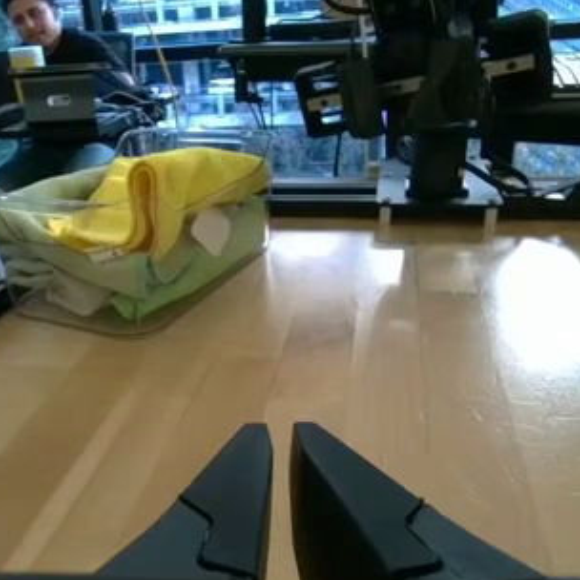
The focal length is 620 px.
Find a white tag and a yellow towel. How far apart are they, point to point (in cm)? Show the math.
White tag: at (210, 226), depth ≈ 51.5 cm
Yellow towel: at (165, 186), depth ≈ 46.3 cm
Difference in the image plane ≈ 3.9 cm
Depth difference = 51.5 − 46.3 = 5.2 cm
Total distance = √(difference in the image plane² + depth difference²) = √(3.9² + 5.2²) = 6.5 cm
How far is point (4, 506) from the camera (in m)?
0.31
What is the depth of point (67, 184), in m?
0.55
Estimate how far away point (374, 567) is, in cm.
6.1
